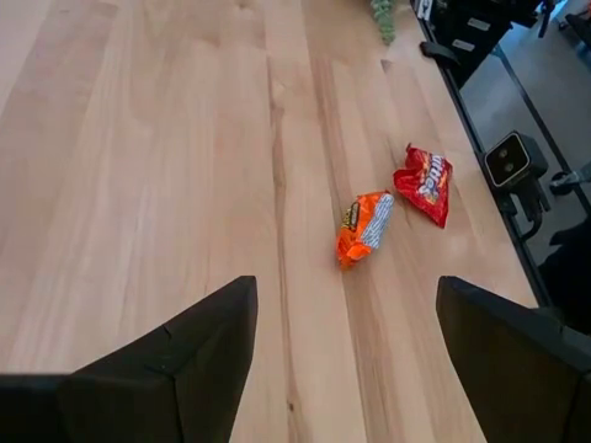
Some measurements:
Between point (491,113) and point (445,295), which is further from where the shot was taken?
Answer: point (491,113)
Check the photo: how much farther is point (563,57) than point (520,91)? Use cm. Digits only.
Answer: 63.6
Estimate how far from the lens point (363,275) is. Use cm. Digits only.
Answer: 29.3
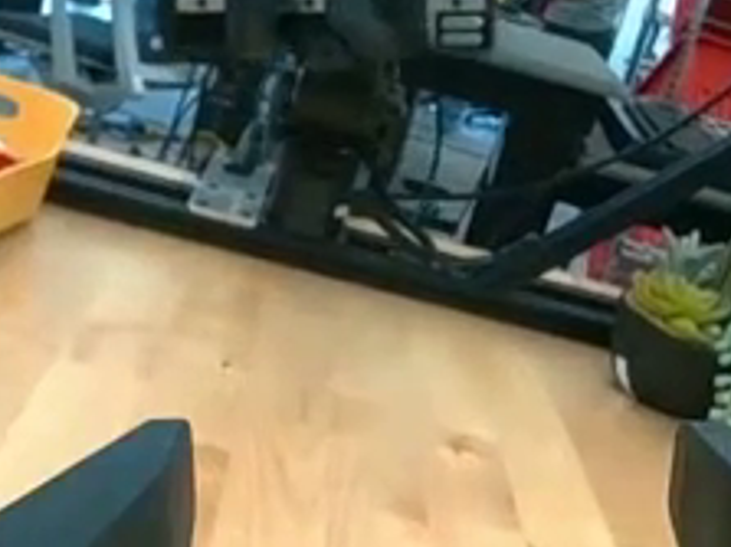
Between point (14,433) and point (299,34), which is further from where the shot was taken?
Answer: point (299,34)
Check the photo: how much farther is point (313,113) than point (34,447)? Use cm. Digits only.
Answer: 28.1
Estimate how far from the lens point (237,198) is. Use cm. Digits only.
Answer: 78.2
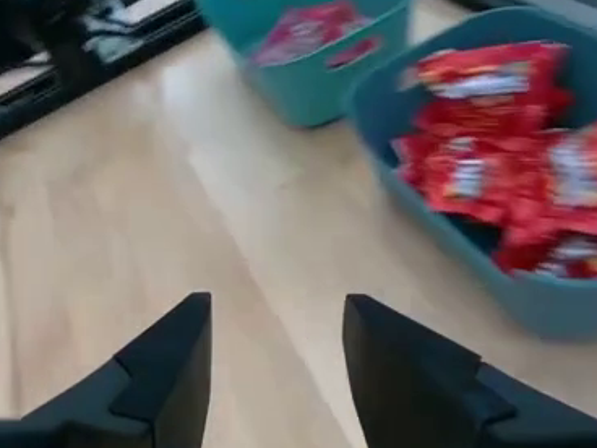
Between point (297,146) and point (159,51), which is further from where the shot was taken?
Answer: point (159,51)
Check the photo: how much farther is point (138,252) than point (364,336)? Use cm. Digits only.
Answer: 32.4
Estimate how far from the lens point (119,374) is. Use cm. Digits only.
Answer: 6.7
